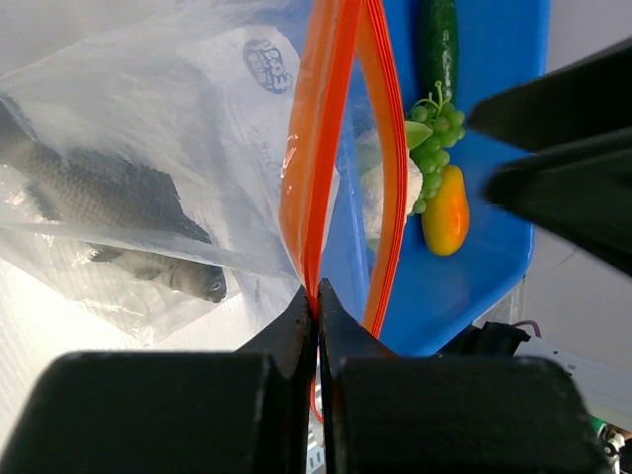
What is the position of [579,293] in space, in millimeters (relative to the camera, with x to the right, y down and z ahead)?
(513, 117, 737)

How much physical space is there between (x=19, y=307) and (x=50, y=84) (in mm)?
153

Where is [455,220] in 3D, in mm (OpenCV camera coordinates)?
(178, -18, 492)

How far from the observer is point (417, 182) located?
0.369m

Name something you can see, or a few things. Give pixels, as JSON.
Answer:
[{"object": "zipper", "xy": [304, 178]}]

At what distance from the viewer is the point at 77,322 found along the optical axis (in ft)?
0.945

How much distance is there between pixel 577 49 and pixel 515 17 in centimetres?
31.8

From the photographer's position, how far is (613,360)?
2.383ft

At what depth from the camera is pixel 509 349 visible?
19.99 inches

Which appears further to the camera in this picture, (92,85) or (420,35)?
(420,35)

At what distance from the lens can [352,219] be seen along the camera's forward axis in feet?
0.936

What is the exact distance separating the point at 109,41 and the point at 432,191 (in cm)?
35.3

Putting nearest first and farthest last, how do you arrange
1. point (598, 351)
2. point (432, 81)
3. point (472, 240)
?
point (432, 81)
point (472, 240)
point (598, 351)

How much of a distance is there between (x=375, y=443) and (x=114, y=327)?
1.075 ft

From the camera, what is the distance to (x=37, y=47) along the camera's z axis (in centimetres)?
24.2

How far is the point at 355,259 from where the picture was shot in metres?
0.298

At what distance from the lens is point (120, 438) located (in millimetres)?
30

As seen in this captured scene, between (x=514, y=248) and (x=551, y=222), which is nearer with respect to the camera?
(x=551, y=222)
